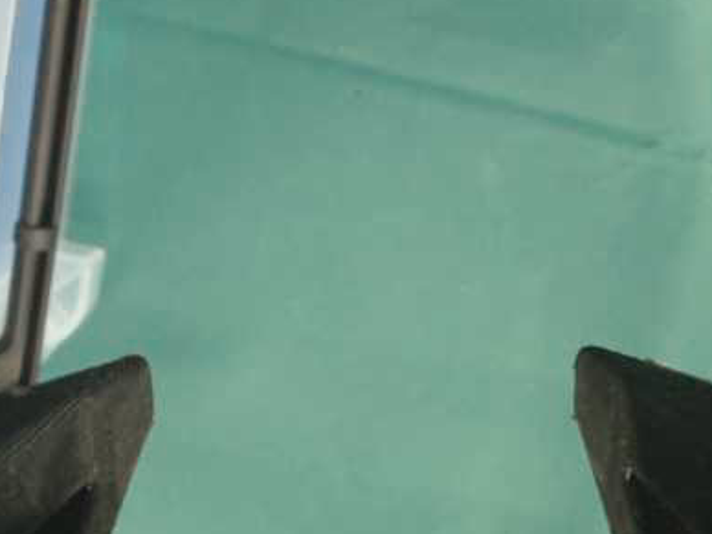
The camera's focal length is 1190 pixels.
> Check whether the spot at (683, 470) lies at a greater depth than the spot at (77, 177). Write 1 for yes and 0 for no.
0
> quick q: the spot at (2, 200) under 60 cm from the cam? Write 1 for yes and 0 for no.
1
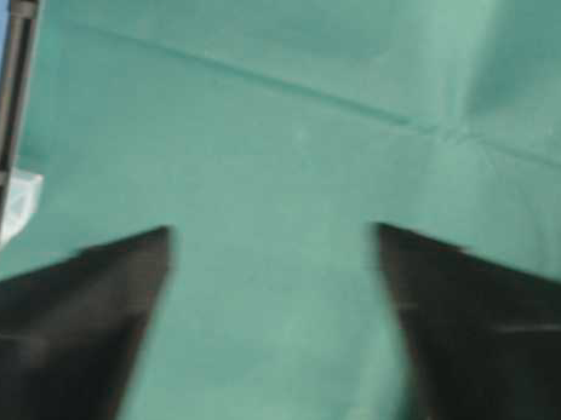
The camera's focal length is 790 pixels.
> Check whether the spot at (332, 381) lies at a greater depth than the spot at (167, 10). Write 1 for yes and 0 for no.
1
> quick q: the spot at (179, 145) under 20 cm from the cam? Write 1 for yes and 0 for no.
0
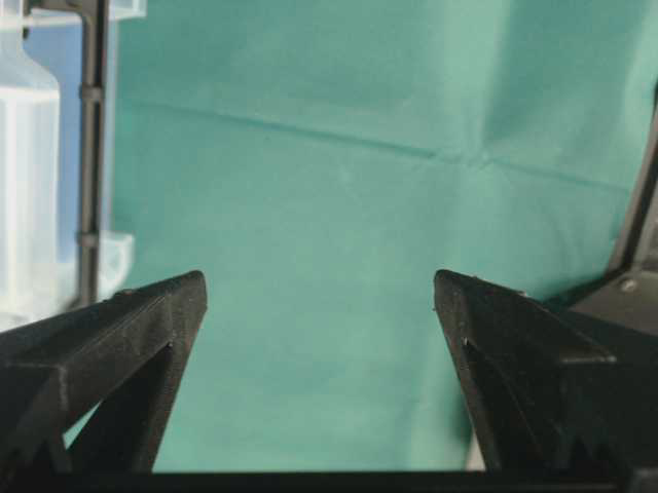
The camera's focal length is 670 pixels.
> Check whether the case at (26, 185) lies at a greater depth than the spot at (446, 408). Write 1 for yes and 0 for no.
0
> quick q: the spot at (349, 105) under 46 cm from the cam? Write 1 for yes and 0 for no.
1
